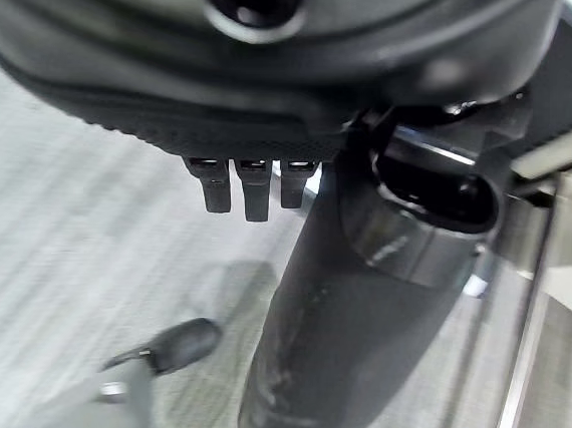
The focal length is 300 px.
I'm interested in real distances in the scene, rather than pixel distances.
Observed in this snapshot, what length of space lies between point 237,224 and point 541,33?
1.875 feet

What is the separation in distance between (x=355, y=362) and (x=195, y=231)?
53.4 centimetres

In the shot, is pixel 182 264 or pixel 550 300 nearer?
pixel 182 264

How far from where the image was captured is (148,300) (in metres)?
0.518

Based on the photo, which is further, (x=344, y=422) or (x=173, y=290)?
(x=173, y=290)

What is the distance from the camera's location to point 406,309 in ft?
0.217

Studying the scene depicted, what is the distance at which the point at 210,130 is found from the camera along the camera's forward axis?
0.066 meters

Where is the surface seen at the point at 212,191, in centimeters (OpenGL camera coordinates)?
(-3.5, 1.0, -14.4)

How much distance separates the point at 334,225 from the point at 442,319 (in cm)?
3.2

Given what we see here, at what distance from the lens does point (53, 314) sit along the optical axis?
0.478 metres

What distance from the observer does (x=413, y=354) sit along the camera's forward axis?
71mm

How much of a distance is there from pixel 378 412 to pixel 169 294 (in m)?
0.511

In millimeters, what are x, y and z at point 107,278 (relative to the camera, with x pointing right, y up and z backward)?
(-298, -108, -512)

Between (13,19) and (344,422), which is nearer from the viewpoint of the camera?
(13,19)

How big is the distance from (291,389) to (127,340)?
50.2cm

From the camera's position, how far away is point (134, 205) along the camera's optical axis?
0.559 m

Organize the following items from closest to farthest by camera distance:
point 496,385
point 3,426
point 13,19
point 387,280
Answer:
point 13,19, point 387,280, point 3,426, point 496,385

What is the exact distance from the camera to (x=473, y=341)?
633mm

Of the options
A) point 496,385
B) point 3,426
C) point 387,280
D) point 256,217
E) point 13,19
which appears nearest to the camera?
point 13,19

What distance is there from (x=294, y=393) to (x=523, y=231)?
0.828 metres

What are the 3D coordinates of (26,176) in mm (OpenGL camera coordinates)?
(-446, 64, -528)

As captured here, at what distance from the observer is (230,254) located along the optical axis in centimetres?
58.2

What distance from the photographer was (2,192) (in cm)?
51.3
